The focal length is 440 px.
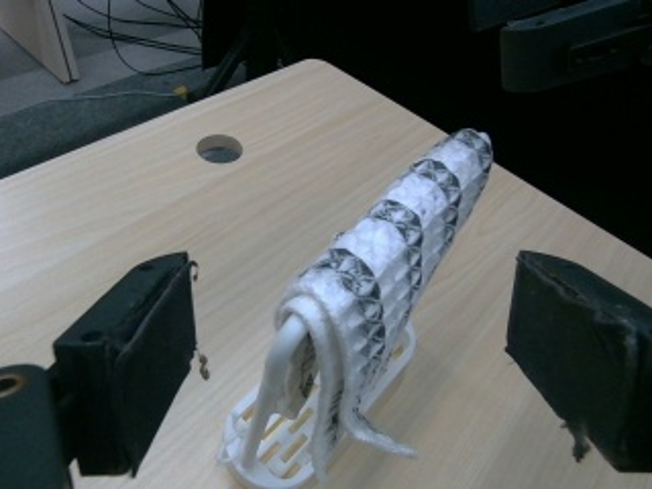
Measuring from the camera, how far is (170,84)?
1.60 m

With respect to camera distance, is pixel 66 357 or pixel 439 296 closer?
pixel 66 357

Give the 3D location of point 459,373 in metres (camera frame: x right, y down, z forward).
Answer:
(0.106, 0.103, 0.352)

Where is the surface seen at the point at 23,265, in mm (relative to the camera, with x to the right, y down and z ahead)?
(-241, 17, 345)

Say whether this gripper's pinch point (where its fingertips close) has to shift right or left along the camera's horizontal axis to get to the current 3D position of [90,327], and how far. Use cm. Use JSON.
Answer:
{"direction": "left", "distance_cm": 4.3}

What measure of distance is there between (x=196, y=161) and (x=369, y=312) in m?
0.35

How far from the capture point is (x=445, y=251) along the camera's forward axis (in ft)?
0.69

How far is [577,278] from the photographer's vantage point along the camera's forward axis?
0.08m

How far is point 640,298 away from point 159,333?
49.9 centimetres

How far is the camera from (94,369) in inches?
2.42

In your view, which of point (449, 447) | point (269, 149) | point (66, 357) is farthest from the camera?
point (269, 149)

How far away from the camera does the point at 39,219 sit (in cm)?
37.6

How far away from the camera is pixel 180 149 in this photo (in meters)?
0.47

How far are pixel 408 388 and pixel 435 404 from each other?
22 mm

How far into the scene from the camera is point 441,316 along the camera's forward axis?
384mm

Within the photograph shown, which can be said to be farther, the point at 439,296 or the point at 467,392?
the point at 439,296

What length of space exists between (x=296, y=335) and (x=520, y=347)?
0.07 metres

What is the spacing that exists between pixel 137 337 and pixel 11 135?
1.58 m

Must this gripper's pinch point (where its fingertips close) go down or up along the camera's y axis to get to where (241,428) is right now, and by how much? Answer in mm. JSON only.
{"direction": "down", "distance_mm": 111}

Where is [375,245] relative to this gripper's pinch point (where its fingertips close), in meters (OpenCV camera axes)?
(0.010, -0.007, 0.045)

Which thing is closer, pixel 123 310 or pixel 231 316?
pixel 123 310

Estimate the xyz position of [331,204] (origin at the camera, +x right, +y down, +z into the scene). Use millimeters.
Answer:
(5, -40, 450)

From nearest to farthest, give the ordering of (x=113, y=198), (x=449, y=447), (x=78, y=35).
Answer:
(x=449, y=447), (x=113, y=198), (x=78, y=35)

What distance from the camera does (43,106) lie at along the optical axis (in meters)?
1.41

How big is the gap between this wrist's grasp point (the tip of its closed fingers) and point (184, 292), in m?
0.04

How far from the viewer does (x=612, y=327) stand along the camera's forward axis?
0.07 m
